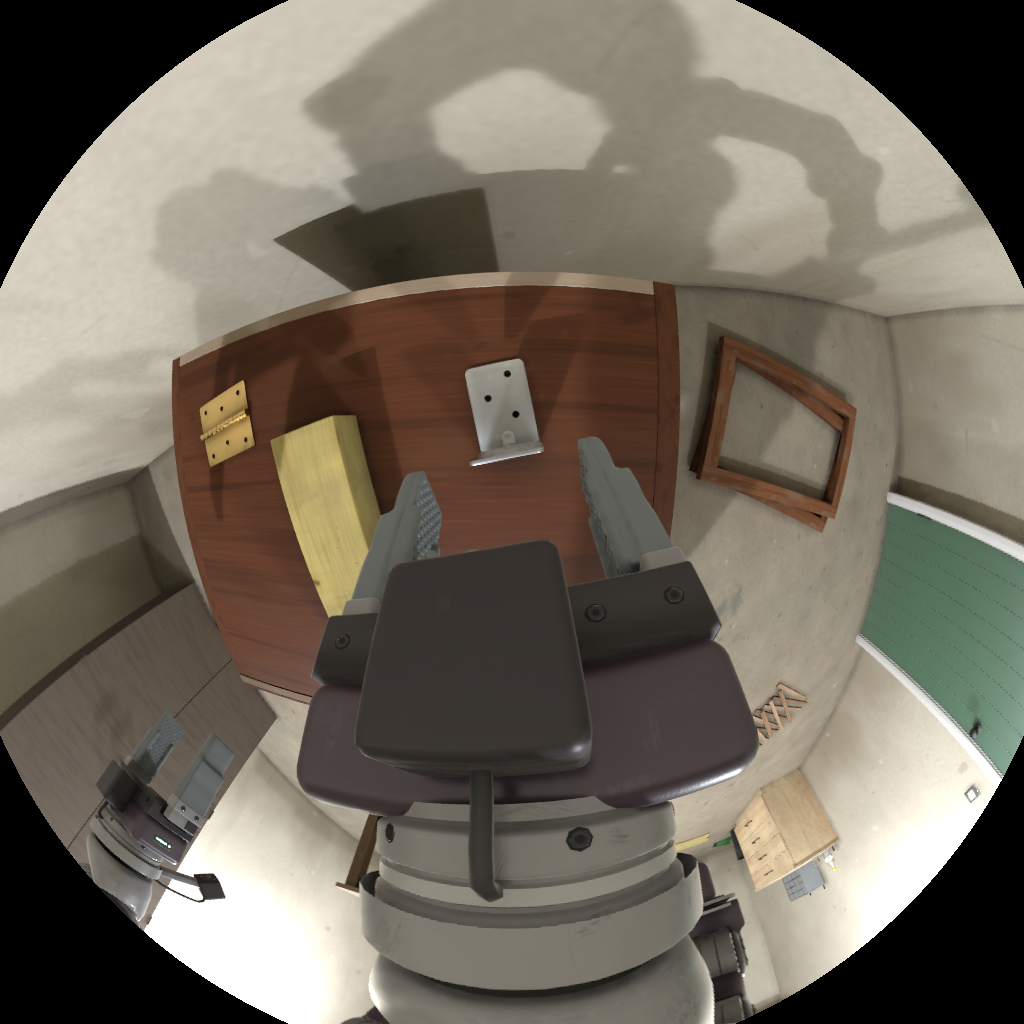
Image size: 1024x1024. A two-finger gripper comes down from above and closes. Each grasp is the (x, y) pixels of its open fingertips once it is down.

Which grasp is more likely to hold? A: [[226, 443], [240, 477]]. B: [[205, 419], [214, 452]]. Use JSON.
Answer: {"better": "B", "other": "misses"}

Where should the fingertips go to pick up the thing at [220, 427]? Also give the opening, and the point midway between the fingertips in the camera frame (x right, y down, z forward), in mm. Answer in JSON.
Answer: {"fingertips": [[211, 406], [219, 455]], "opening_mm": 49, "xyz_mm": [-283, -77, 226]}

